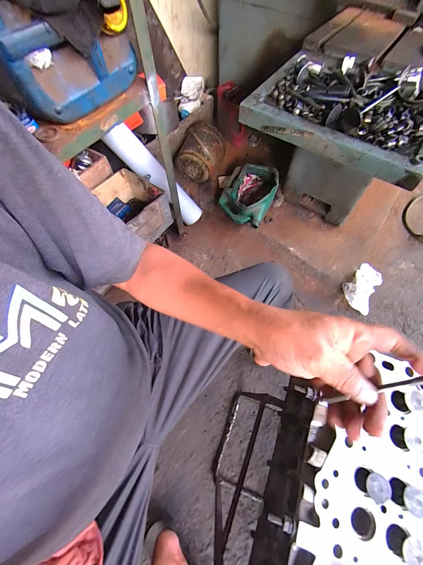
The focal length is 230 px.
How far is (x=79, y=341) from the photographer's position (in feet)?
0.882

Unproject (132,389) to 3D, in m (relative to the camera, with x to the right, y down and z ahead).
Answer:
(-0.097, 0.135, 0.314)

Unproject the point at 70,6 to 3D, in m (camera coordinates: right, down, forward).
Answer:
(-0.222, -0.444, 0.382)

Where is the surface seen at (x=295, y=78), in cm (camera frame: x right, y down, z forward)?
(20.4, -48.5, 52.2)

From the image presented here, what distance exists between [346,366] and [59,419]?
0.271 m

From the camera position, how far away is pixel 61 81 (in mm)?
450

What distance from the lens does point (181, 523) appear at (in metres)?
0.680

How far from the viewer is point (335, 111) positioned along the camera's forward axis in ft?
1.427

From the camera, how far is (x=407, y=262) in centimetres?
101.0

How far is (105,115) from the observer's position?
0.523 m

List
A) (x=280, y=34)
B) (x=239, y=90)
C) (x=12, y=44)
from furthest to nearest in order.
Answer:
(x=239, y=90) > (x=280, y=34) > (x=12, y=44)

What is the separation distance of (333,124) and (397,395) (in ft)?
1.667

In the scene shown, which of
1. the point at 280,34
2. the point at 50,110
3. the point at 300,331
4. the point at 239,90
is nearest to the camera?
the point at 300,331

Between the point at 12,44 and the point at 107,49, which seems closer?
the point at 12,44

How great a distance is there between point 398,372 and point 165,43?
4.994 ft

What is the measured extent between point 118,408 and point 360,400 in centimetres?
25.9

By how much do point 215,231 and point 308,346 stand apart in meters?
0.956

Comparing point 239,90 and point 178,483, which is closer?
point 178,483

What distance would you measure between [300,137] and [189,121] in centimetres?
93.8

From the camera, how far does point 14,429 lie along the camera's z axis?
0.215 meters

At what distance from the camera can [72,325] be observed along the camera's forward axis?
0.256m

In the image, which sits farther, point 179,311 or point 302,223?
point 302,223

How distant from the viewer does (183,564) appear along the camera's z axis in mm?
581
